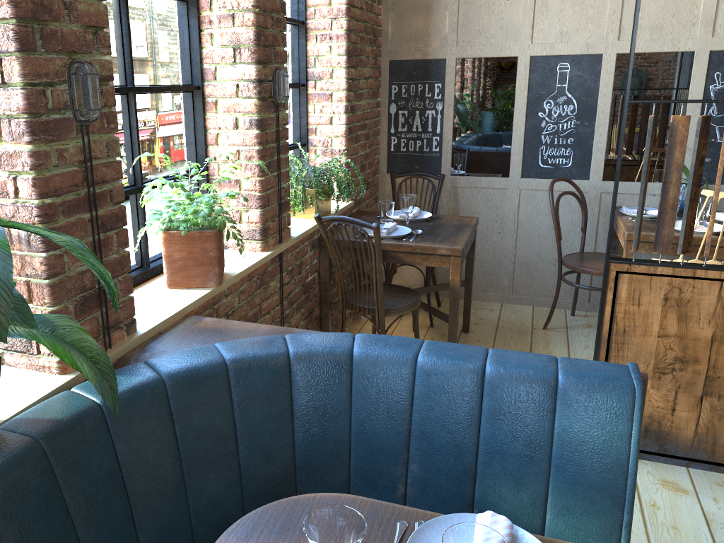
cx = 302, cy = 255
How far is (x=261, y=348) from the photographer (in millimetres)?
1678

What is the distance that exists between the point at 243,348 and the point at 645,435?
1824 mm

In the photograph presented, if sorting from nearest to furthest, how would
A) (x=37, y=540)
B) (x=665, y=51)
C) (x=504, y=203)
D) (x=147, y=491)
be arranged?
1. (x=37, y=540)
2. (x=147, y=491)
3. (x=665, y=51)
4. (x=504, y=203)

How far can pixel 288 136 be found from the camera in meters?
2.78

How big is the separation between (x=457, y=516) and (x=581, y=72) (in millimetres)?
3378

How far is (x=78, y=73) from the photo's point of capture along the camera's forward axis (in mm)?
1445

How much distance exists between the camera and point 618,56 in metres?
3.74

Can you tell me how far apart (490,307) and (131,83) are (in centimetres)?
299

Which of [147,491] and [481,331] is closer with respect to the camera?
[147,491]

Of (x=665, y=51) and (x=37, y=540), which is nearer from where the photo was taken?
(x=37, y=540)

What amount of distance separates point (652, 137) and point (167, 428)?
1.94 meters

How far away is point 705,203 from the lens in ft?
9.46

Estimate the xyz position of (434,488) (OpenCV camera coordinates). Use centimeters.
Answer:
(34, 60, 160)

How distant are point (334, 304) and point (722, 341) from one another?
5.79 ft

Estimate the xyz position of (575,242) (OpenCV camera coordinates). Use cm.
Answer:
(179, -9, 409)

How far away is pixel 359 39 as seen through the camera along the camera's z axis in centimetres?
370

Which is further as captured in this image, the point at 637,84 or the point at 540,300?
the point at 540,300

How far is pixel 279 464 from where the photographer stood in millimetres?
1650

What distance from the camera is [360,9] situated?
145 inches

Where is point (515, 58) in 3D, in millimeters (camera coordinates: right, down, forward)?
(1342, -1245, 3935)

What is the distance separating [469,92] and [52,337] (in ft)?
11.5

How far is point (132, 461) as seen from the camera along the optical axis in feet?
4.74

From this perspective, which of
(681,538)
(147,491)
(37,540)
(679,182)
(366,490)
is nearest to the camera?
(37,540)
